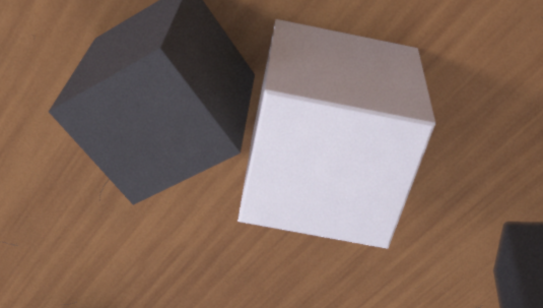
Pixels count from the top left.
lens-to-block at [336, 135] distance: 16.1 centimetres
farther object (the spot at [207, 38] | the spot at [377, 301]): the spot at [377, 301]
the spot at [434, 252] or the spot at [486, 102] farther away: the spot at [434, 252]
